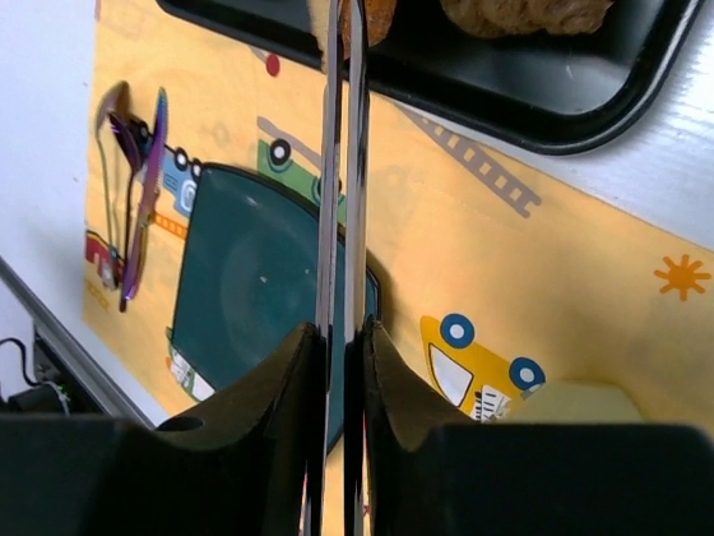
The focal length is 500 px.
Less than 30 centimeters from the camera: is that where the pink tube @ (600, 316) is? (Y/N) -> No pink tube in view, so I can't say.
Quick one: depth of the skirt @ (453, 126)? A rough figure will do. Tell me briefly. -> This photo doesn't show any skirt.
Locate a dark teal square plate with one point. -> (253, 294)
